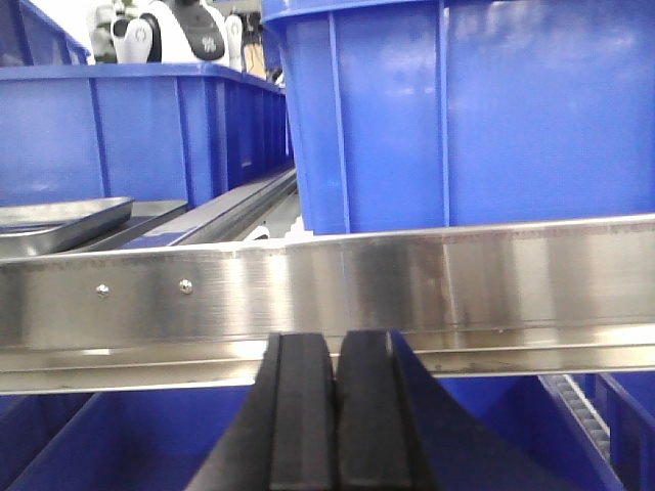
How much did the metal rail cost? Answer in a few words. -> Can't tell from the photo.
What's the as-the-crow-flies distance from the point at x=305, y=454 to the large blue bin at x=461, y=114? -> 273 millimeters
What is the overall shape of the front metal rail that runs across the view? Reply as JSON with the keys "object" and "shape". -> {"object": "front metal rail", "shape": "long, straight, flat-faced bar"}
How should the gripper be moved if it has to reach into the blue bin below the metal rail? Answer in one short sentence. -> Lower it clear of the metal rail and go in slowly so the fingers don't hit the rail or the bin's sides.
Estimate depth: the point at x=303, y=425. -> 82 millimeters
